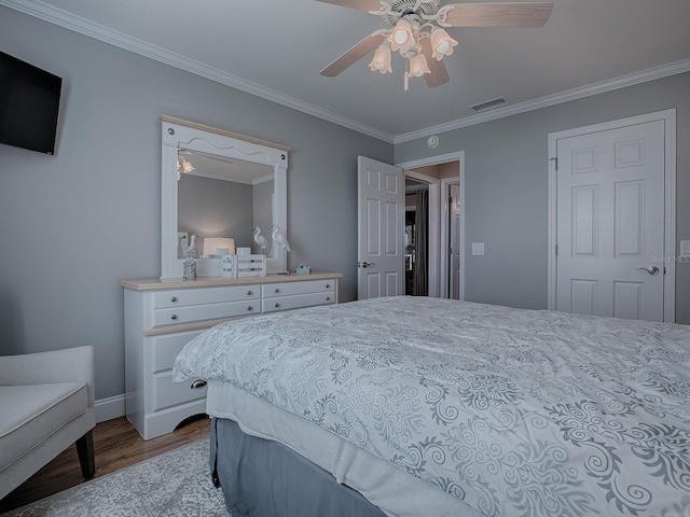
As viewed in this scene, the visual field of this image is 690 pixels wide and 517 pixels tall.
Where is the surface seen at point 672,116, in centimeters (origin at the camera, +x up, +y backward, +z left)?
(111, -278, -257)

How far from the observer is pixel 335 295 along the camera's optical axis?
325 centimetres

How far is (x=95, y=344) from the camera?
2.33 meters

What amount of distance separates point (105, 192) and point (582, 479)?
277 cm

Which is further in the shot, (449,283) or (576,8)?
(449,283)

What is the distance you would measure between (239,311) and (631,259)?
3194 mm

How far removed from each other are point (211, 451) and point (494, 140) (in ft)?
12.0

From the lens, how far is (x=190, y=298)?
2.28 meters

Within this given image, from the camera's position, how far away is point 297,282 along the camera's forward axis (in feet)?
9.58

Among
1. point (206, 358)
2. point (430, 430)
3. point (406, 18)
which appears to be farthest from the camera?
point (406, 18)

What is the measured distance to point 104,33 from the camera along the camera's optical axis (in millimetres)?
2297

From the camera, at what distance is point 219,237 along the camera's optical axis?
113 inches

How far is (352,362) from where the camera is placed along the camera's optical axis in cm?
102

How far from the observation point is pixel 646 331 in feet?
4.76

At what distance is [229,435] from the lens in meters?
1.48

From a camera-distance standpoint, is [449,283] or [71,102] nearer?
[71,102]

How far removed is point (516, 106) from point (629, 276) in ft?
6.07

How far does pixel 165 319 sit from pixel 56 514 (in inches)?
38.7

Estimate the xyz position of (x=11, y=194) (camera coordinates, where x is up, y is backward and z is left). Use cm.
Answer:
(37, -203, 192)

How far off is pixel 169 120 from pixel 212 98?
48 centimetres

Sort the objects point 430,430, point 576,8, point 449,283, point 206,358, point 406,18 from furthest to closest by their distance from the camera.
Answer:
1. point 449,283
2. point 576,8
3. point 406,18
4. point 206,358
5. point 430,430

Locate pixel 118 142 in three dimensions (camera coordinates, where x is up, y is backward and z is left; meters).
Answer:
(0.78, -2.39, 1.53)

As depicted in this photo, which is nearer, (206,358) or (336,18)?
(206,358)
